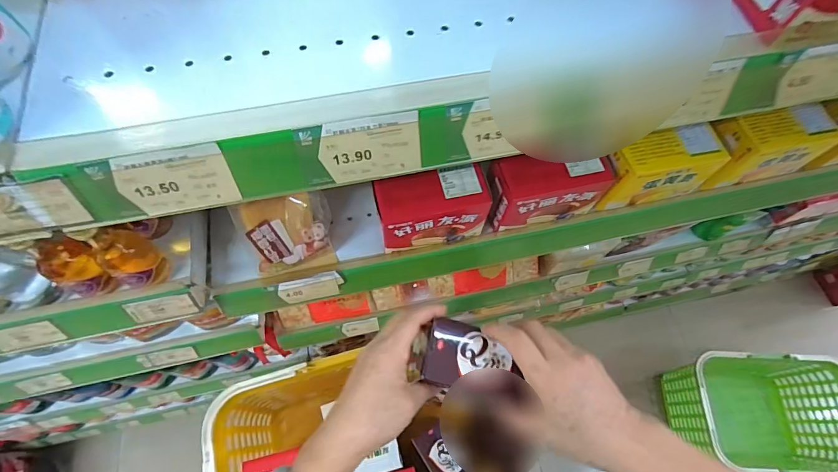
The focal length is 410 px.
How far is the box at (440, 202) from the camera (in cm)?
41.8
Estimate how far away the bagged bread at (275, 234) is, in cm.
41.4
